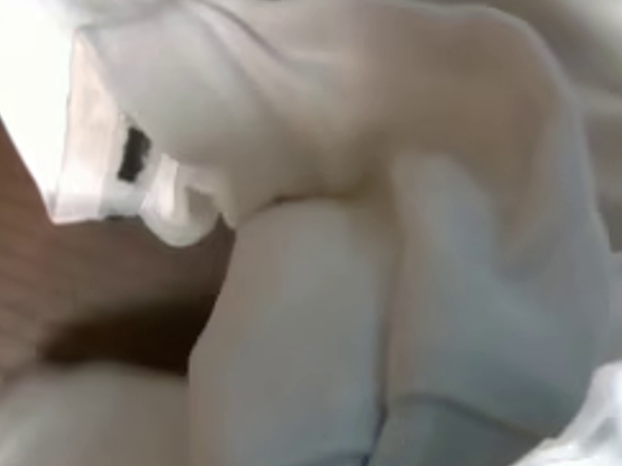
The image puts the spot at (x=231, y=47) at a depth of 23.1 centimeters.
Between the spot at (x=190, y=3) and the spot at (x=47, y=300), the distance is 9.1 centimeters.
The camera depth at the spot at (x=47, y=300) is 22.7 centimeters.
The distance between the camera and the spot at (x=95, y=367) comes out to 22.9 centimeters.
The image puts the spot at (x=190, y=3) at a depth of 23.1 centimeters.
